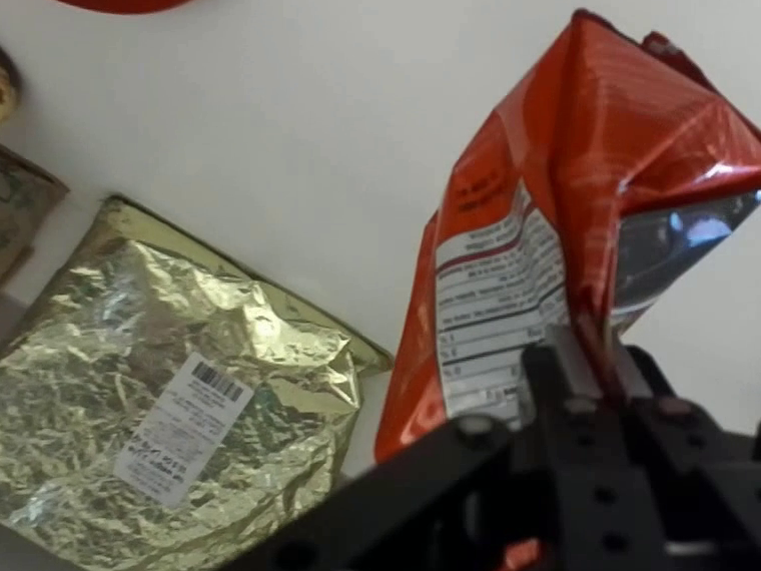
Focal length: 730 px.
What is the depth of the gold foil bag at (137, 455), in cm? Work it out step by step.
Real size ≈ 25.3 cm
Opposite edges: (76, 563), (243, 269)
Size in pixels = sqrt((243 - 76)^2 + (563 - 269)^2) = 338 px
Depth = focal length * real size / size in pixels = 730 * 25.3 / 338 = 54.6 cm
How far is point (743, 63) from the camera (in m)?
0.32
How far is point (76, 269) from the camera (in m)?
0.57
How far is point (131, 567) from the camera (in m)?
0.56
